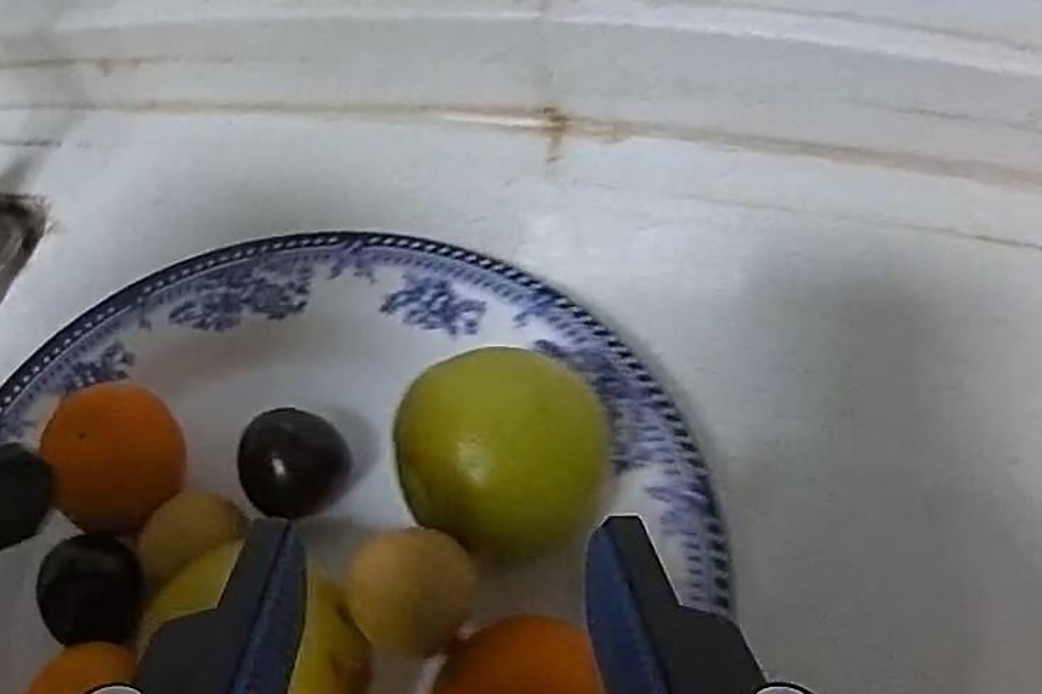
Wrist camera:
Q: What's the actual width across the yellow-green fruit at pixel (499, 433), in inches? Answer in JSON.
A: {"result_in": 1.7}
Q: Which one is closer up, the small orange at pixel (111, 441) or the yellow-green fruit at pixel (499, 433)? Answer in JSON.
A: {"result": "yellow-green fruit"}
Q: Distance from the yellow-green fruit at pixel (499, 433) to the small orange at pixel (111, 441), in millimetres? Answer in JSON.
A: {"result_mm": 98}
